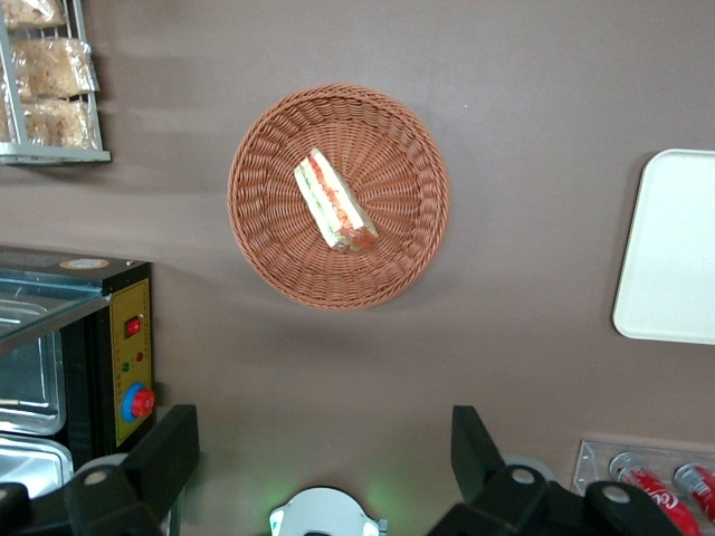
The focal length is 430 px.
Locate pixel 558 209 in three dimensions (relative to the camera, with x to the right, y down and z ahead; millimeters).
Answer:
(276, -90, 603)

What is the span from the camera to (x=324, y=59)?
58.1 cm

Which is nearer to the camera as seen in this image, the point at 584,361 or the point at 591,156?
the point at 591,156

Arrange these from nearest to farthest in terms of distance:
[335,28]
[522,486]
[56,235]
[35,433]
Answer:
1. [522,486]
2. [335,28]
3. [35,433]
4. [56,235]

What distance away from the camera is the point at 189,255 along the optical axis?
66.0 cm

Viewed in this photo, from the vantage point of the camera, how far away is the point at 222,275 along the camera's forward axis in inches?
26.12

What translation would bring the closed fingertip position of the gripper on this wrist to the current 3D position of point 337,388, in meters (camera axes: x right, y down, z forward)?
(-0.024, 0.130, 0.528)

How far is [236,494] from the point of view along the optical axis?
75.4 centimetres

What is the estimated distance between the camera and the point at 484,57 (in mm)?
565

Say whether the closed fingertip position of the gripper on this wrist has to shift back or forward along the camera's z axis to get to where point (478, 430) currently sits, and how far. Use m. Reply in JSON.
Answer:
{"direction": "back", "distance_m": 0.036}

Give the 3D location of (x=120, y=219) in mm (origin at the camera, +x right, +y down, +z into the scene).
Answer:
(-365, -83, 654)

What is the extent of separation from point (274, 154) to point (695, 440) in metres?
0.77

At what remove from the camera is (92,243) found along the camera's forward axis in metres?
0.67

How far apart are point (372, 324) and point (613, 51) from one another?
0.49 m

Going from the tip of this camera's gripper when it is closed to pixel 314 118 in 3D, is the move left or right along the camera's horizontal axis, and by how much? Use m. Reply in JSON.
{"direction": "left", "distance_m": 0.049}

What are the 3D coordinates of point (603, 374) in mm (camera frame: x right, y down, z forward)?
(369, 153, 652)

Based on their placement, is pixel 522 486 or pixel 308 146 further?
pixel 308 146

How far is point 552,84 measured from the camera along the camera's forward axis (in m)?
0.57

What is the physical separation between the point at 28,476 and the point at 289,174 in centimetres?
58.0

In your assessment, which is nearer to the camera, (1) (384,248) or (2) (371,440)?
(1) (384,248)

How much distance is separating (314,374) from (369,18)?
51.8 cm

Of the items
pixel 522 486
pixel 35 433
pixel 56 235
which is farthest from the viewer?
pixel 56 235

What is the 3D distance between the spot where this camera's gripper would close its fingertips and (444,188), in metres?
0.44

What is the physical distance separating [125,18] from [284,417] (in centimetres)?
62.9

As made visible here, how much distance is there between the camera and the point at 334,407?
2.297 feet

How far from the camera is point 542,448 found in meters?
0.69

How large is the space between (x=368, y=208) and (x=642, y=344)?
1.488 ft
